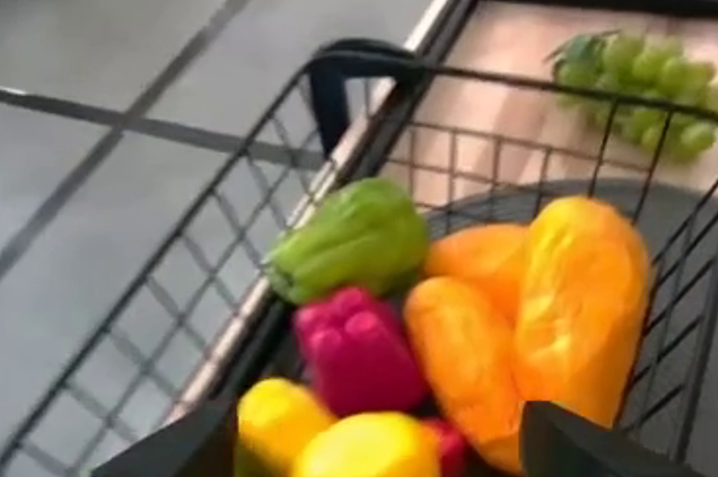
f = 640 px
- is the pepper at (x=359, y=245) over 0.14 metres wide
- No
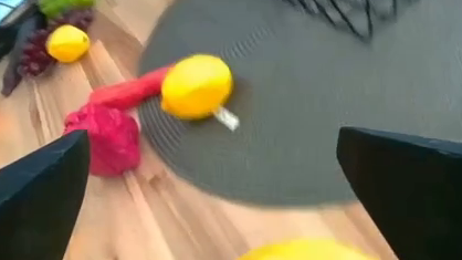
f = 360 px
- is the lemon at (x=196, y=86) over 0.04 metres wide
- Yes
